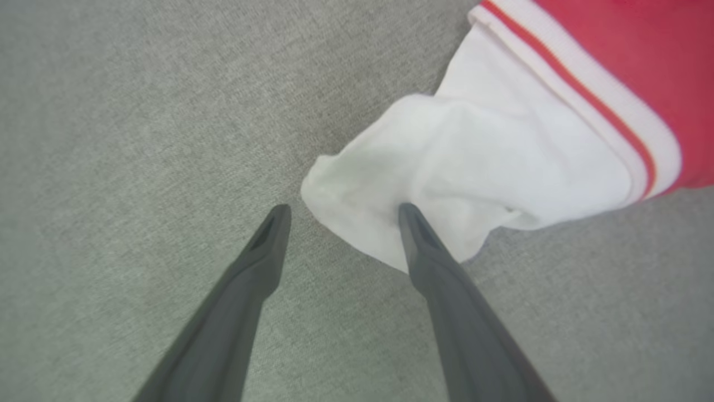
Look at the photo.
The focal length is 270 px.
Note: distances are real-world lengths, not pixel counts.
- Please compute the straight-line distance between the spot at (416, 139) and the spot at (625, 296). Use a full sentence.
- The distance from the spot at (416, 139) to the spot at (625, 296) is 4.8 in.
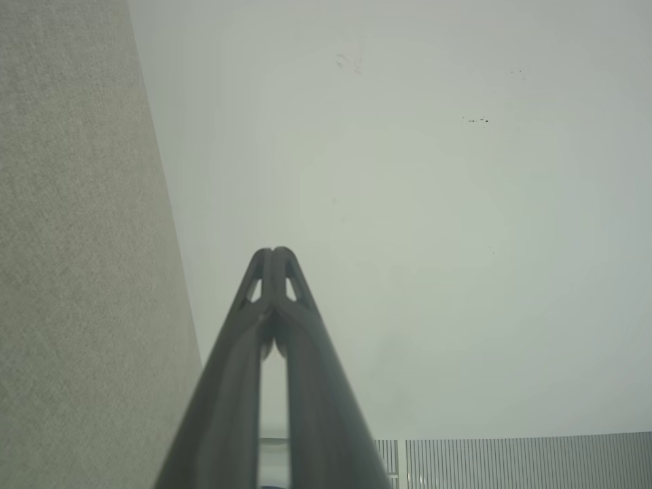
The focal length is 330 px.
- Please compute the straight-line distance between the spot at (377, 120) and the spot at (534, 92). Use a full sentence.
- The distance from the spot at (377, 120) to the spot at (534, 92) is 7.4 in.
